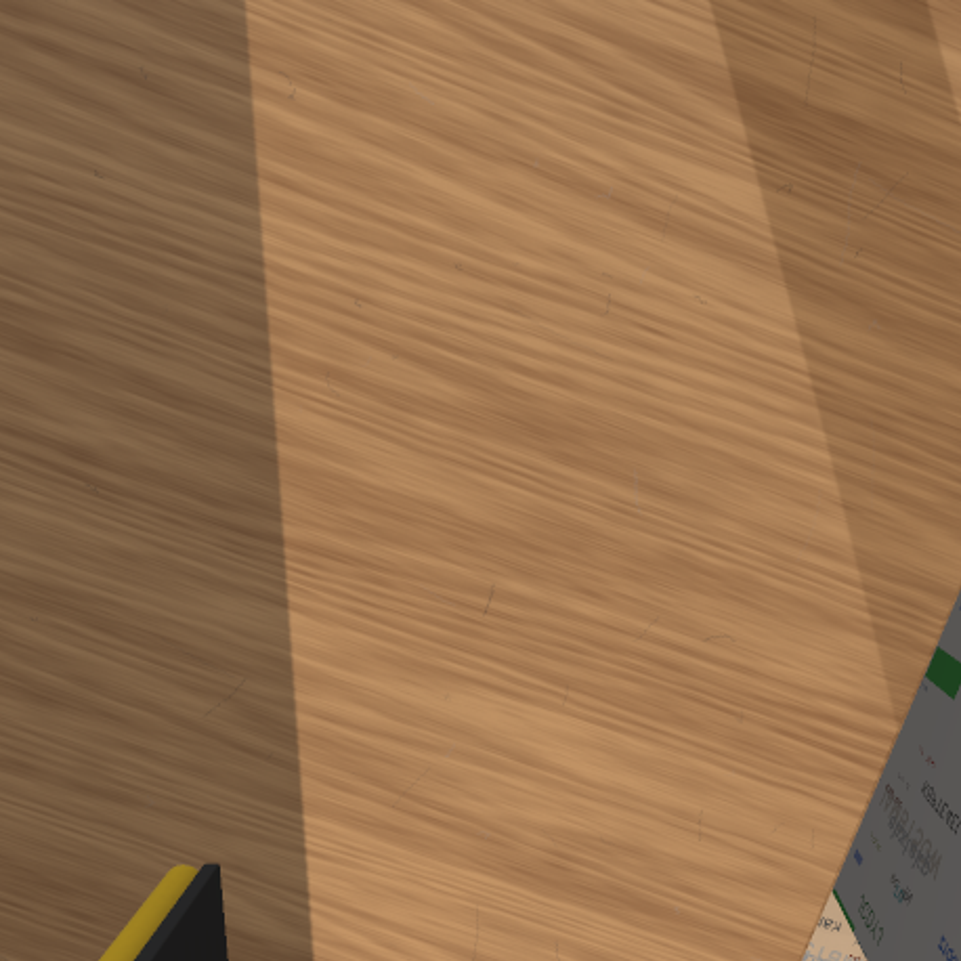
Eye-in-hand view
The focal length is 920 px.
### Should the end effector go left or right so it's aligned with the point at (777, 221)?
right

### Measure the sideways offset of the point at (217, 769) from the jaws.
11.6 centimetres left

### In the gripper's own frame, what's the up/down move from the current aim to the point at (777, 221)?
9.4 centimetres up

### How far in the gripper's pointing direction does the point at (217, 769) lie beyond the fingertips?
approx. 17.7 centimetres

